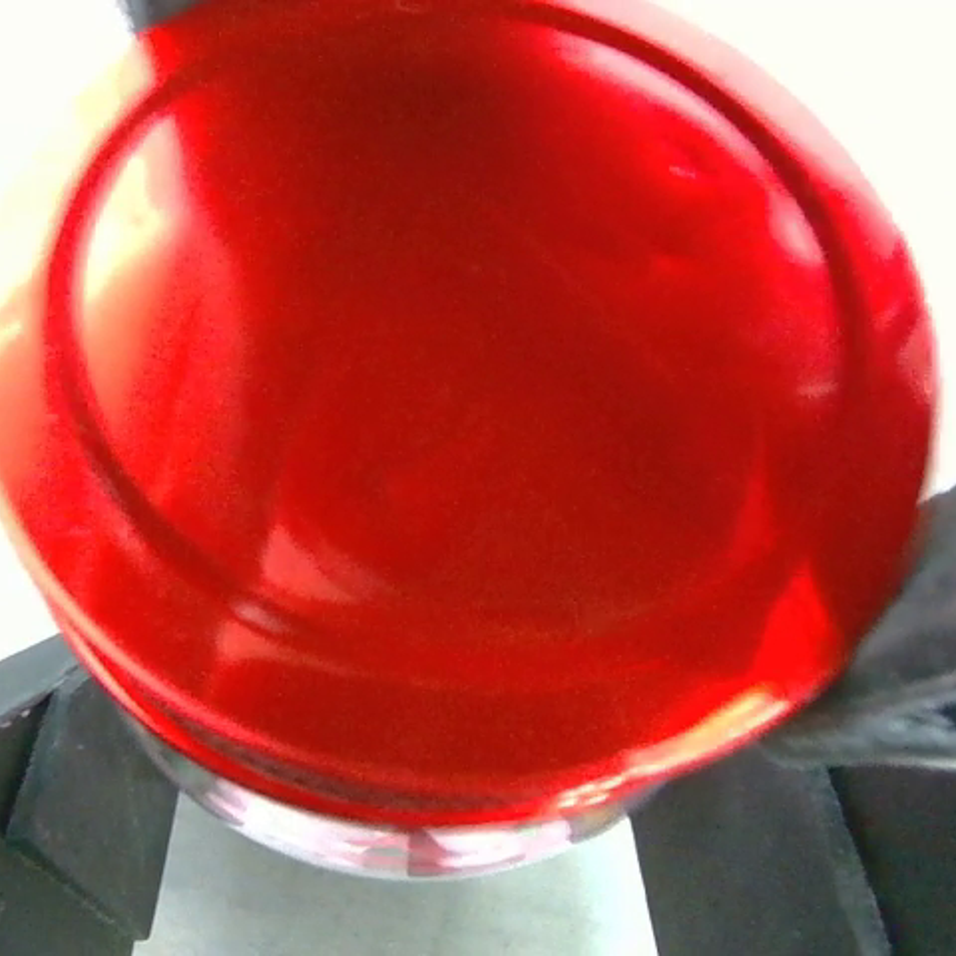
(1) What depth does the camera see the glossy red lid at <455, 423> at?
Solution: 2.0 inches
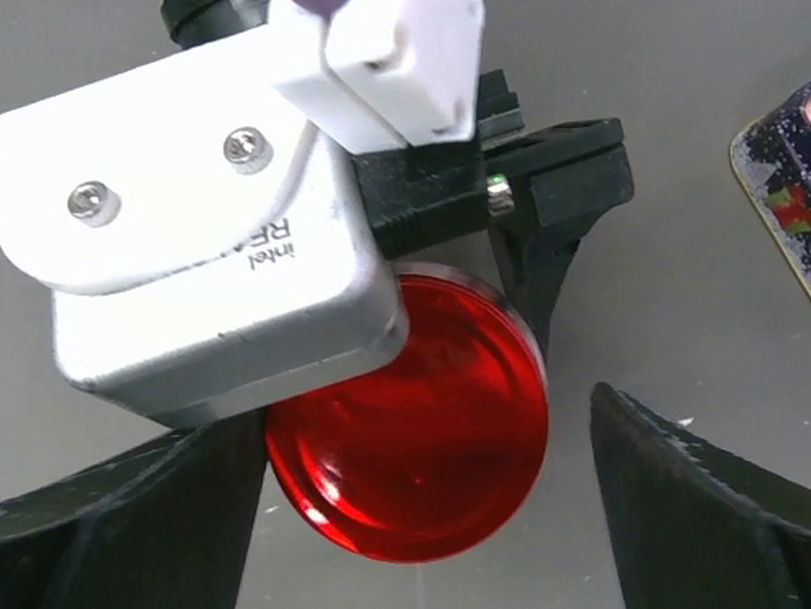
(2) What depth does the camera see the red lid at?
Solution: 5.8 inches
